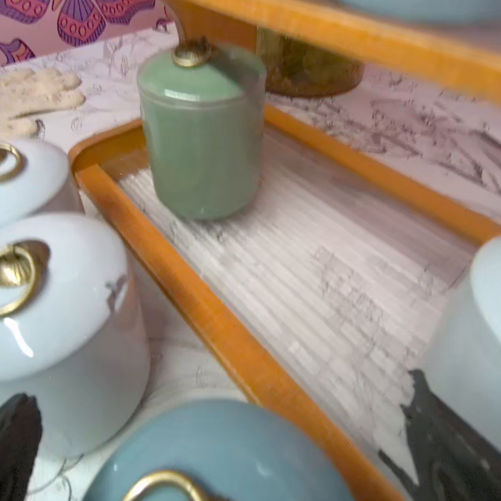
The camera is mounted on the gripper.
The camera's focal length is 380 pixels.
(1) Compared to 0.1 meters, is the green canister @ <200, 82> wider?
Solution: no
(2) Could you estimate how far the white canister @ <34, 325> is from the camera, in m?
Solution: 0.129 meters
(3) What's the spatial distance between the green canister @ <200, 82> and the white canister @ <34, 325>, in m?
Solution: 0.140 meters
